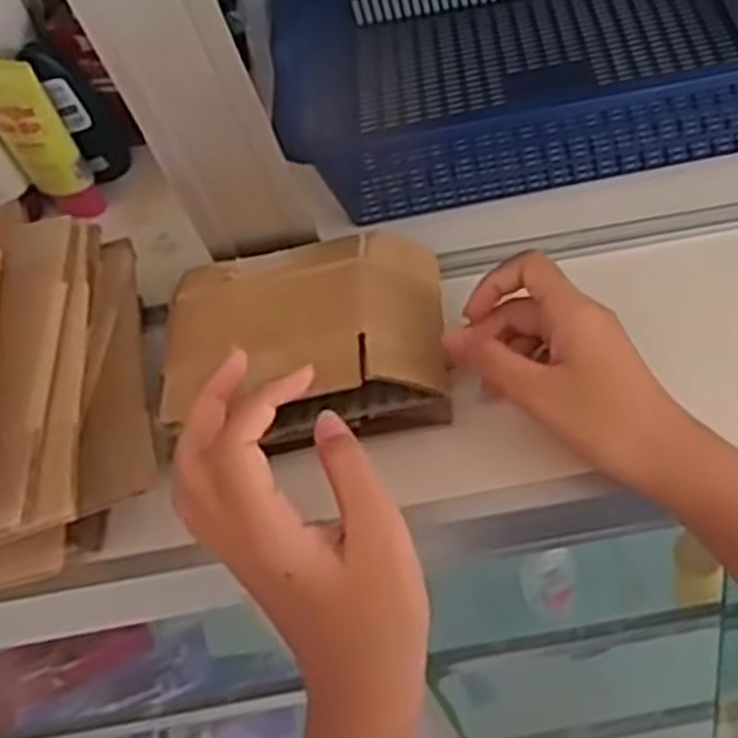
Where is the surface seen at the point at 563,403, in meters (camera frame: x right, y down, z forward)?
(0.089, 0.015, 0.425)

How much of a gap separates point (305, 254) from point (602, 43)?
0.297 meters

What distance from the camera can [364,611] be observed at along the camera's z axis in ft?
1.308

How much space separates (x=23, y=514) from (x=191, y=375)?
9.4 cm

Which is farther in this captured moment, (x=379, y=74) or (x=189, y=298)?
(x=379, y=74)

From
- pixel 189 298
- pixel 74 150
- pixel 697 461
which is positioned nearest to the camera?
pixel 697 461

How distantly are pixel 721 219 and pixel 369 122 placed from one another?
0.259 metres

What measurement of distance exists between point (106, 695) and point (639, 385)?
70.8 centimetres

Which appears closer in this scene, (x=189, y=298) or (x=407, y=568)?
(x=407, y=568)

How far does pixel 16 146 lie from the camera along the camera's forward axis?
63.2 centimetres

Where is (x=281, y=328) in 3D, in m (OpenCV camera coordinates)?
(-0.040, -0.023, 0.479)

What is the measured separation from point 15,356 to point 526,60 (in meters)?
0.400

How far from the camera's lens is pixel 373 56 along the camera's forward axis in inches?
27.54

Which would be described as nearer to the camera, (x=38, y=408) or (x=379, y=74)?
(x=38, y=408)

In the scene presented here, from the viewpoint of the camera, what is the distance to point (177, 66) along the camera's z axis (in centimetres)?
43.0

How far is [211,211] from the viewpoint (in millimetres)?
504

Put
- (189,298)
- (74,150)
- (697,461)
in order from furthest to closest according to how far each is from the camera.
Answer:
(74,150) > (189,298) > (697,461)

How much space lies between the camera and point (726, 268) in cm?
54.6

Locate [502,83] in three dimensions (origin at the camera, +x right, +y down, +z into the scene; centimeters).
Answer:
(9.5, -20.8, 65.1)

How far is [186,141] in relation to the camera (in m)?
0.467

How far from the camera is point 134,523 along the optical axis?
521mm

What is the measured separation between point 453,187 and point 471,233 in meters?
0.036

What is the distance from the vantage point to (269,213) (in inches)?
19.91
